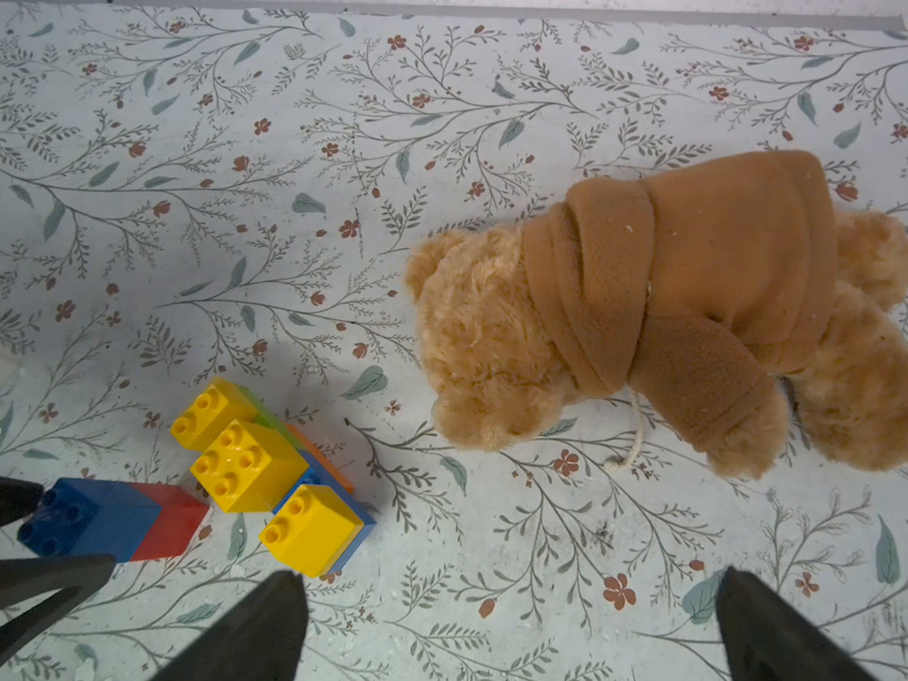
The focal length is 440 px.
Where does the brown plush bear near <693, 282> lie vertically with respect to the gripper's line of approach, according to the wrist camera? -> up 2.4 centimeters
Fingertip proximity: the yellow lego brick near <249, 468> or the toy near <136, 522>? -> the yellow lego brick
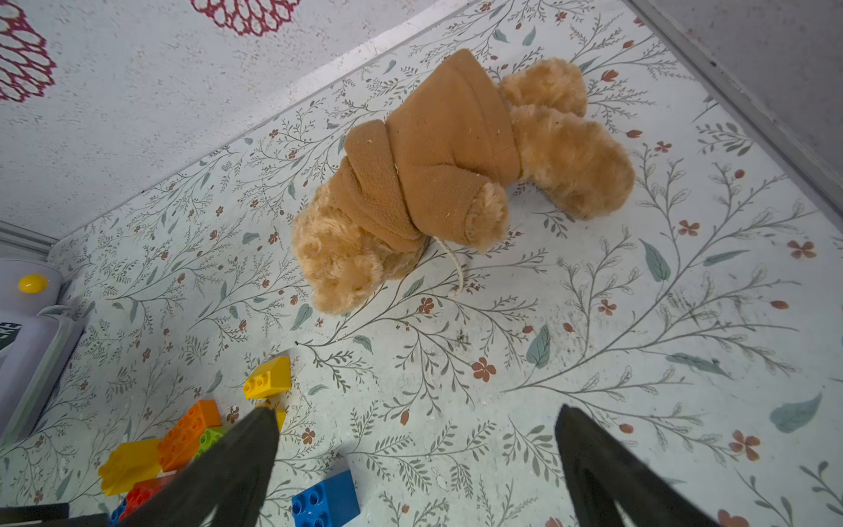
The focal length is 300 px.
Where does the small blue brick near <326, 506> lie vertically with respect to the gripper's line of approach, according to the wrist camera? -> down 16.9 centimeters
